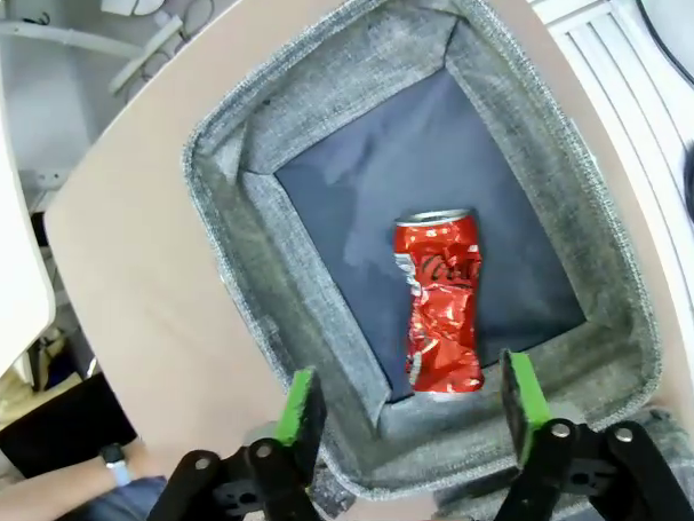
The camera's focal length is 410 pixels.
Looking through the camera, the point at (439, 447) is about 25.4 cm away.
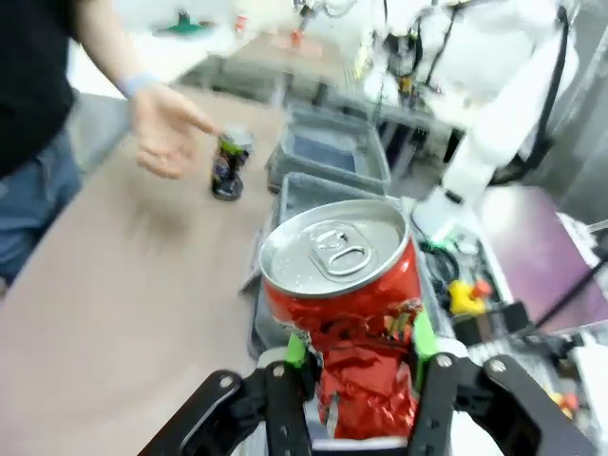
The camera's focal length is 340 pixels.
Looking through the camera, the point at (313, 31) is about 250.8 cm away.
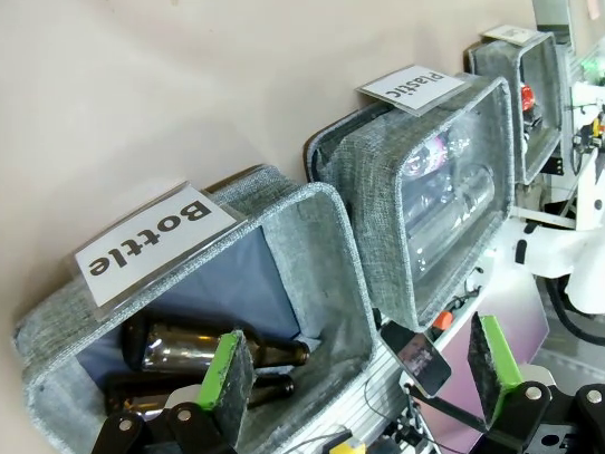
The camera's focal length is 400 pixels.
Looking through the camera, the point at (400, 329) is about 69.9 cm away.
